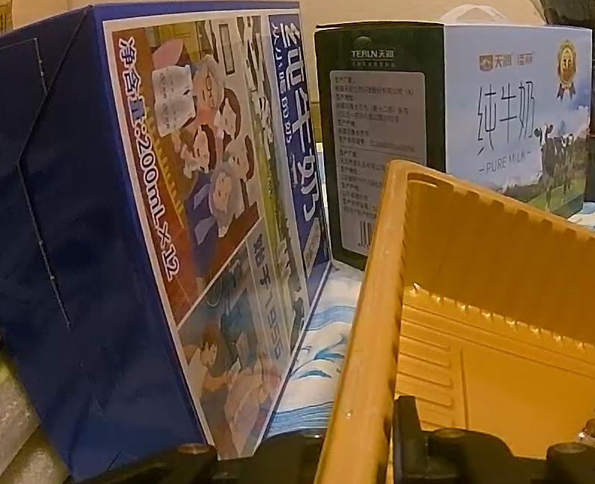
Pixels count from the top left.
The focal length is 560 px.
Prompt: How far away does point [312, 348] sit from the point where this was shot? Answer in a sentence.
Response: From the lens, point [312, 348] is about 364 millimetres away.

Prompt: Is point [101, 417] nearer to the point the photo was taken from than point [23, 91]? Reply YES or NO.
Response: NO

Prompt: Which lies at a shorter distance from the camera: point [485, 222] or point [466, 385]? Answer in a sentence.
Response: From the camera's viewpoint, the closer of point [485, 222] and point [466, 385] is point [466, 385].

Prompt: Which of the two, point [35, 410] or point [574, 367], is further from the camera? Answer in a sentence.
Response: Between point [35, 410] and point [574, 367], the one lying at greater depth is point [574, 367].

Prompt: What's the spatial distance between point [23, 91] and point [466, 385]? Answer in a sentence.
Response: Measured point to point, point [23, 91] and point [466, 385] are 224 millimetres apart.

Prompt: Let me check the distance from point [312, 348] to point [101, 417]. Answer in a sentence.
Response: The distance separating point [312, 348] and point [101, 417] is roughly 170 millimetres.

